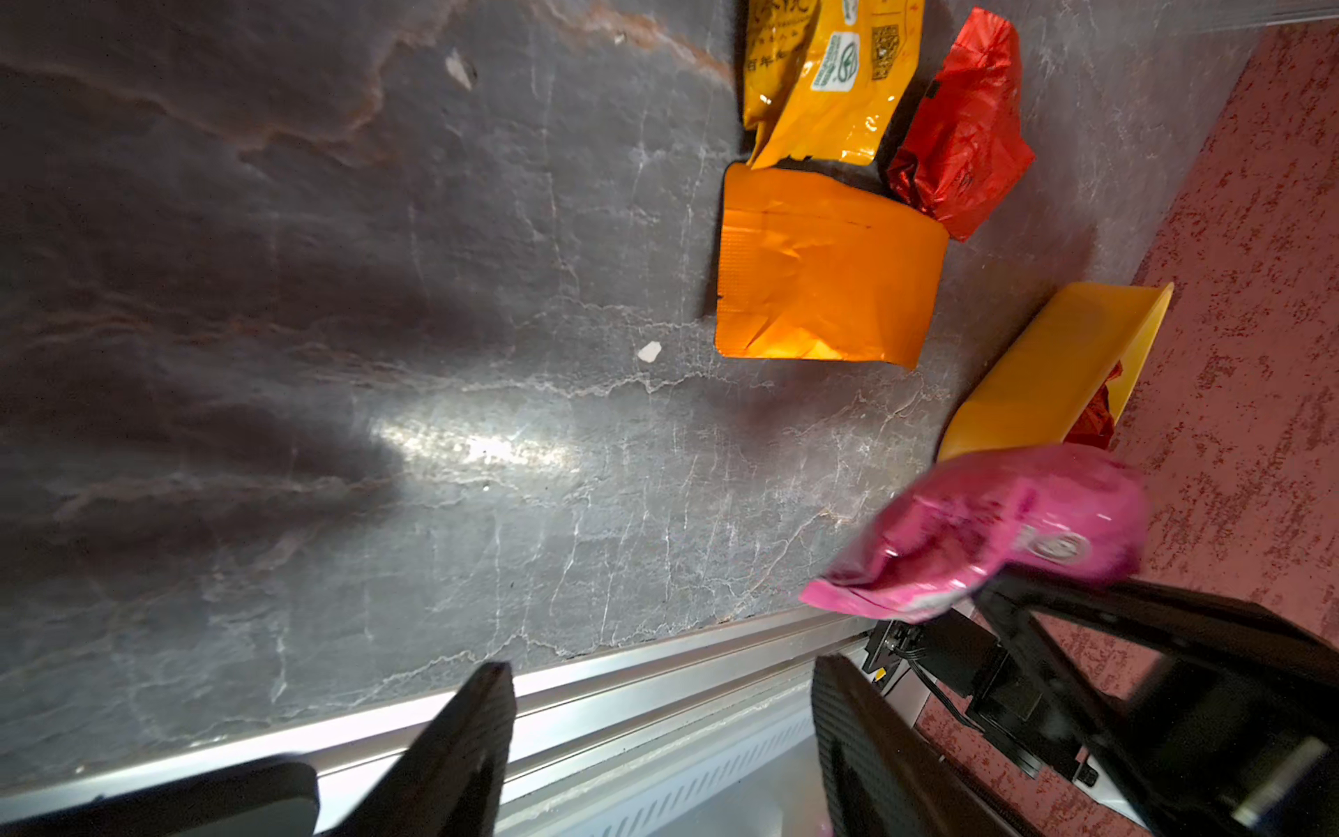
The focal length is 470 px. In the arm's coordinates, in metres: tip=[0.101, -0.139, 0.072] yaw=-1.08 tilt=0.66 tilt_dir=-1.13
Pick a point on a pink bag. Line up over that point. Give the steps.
Pink bag: at (1048, 510)
Going straight down, the gripper lands at: (530, 508)
Gap right in the image: about 0.121 m
Gap up in the image: about 0.000 m
Image right, in the arm's axes = (cos(yaw), sin(yaw)) = (cos(-1.08), sin(-1.08)) = (0.471, -0.882)
Image up, in the arm's axes = (-sin(yaw), cos(yaw)) = (0.882, 0.471)
Move = gap right * image right + gap up * image up = 0.121 * (0.471, -0.882) + 0.000 * (0.882, 0.471) = (0.057, -0.107) m
Target = tip + move = (0.101, -0.139) + (0.057, -0.107) = (0.158, -0.246) m
Distance to move = sqrt(0.057^2 + (-0.107)^2) = 0.121 m
Lined up already (within 0.02 m)? 0.121 >= 0.02, so no
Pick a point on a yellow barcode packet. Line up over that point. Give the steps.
Yellow barcode packet: at (830, 54)
Going straight down, the gripper lands at: (530, 508)
Gap right in the image: about 0.085 m
Gap up in the image: about 0.108 m
Image right, in the arm's axes = (cos(yaw), sin(yaw)) = (cos(-1.08), sin(-1.08)) = (0.471, -0.882)
Image up, in the arm's axes = (-sin(yaw), cos(yaw)) = (0.882, 0.471)
Move = gap right * image right + gap up * image up = 0.085 * (0.471, -0.882) + 0.108 * (0.882, 0.471) = (0.135, -0.024) m
Target = tip + move = (0.101, -0.139) + (0.135, -0.024) = (0.236, -0.163) m
Distance to move = sqrt(0.135^2 + (-0.024)^2) = 0.137 m
Lined up already (within 0.02 m)? 0.137 >= 0.02, so no
